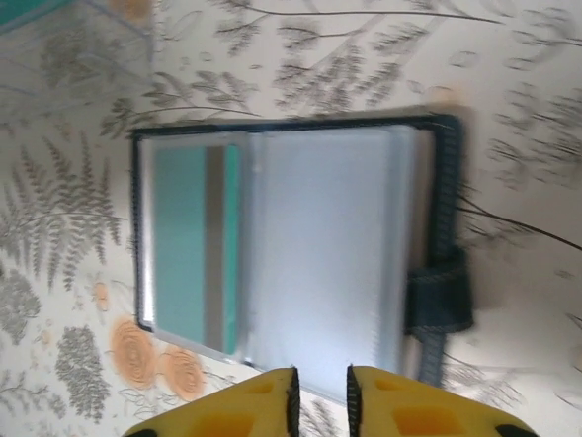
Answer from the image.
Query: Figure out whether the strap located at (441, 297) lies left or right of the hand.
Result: right
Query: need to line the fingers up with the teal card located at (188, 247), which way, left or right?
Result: left
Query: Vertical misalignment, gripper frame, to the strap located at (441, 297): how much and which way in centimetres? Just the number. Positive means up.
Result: 0.5
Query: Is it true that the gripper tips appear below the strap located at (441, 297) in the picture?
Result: yes
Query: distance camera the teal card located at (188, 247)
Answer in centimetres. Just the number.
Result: 17.4
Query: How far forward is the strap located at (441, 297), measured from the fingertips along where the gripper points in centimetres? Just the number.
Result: 2.9
